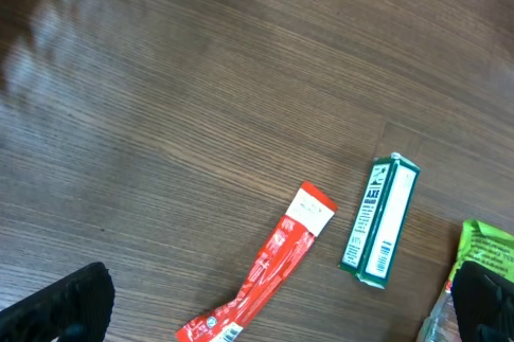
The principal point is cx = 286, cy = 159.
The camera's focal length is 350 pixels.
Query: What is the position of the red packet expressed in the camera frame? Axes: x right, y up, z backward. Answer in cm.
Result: -5.0, -11.8, -23.8
